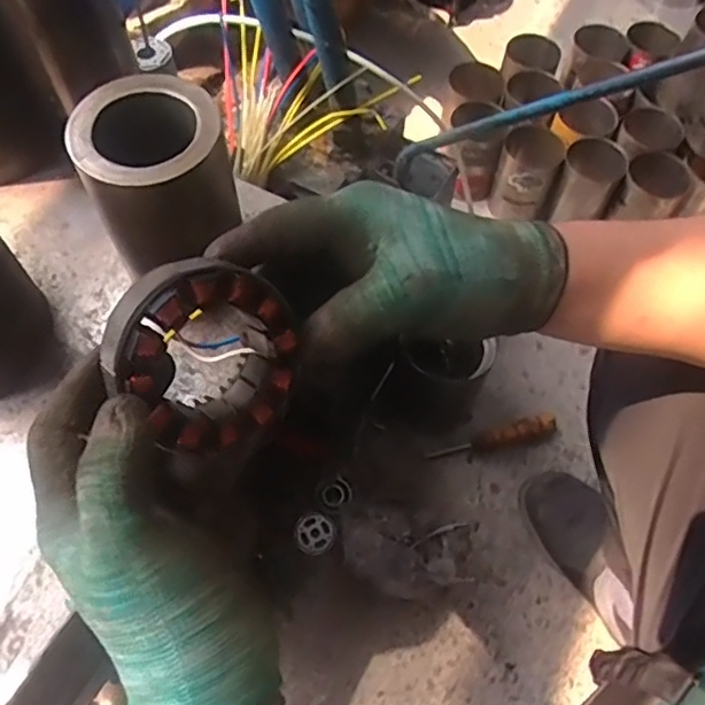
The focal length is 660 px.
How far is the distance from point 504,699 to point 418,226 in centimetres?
65.6

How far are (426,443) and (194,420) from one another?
2.067 feet

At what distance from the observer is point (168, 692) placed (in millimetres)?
240

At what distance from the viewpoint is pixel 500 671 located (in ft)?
2.529

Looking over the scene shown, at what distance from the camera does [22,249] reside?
505 millimetres

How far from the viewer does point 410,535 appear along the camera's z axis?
2.709ft

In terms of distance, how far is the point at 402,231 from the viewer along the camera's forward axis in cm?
30.6

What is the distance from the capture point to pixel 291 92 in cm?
64.6

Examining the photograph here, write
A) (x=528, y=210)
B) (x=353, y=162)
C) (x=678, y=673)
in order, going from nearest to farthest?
(x=678, y=673) → (x=353, y=162) → (x=528, y=210)

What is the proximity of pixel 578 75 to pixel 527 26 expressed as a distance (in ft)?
0.934

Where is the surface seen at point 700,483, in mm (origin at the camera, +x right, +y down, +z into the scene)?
(225, 85, 428)

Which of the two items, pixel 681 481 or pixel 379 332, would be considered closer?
pixel 379 332

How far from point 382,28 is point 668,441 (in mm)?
1117

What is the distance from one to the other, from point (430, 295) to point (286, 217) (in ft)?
0.261

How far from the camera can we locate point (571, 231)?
1.088ft

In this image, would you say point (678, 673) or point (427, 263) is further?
point (678, 673)

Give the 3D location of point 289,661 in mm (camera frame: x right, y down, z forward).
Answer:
(-72, 358, 769)

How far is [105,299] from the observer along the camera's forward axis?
1.593 feet

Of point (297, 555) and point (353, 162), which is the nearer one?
point (353, 162)

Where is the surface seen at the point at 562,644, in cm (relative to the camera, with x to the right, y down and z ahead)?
(24.7, 34.5, 78.4)

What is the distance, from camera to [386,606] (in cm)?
80.6

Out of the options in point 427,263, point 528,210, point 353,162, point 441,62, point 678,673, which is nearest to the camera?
point 427,263

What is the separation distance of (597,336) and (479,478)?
55.5 cm
